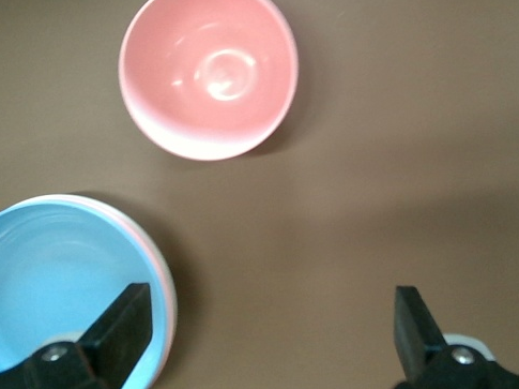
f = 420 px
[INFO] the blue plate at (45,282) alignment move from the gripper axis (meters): 0.227 to the left, then 0.092 down
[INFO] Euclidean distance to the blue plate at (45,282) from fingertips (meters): 0.322
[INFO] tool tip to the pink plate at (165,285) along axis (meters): 0.181
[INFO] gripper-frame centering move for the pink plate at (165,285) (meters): 0.106 to the left, then 0.081 down
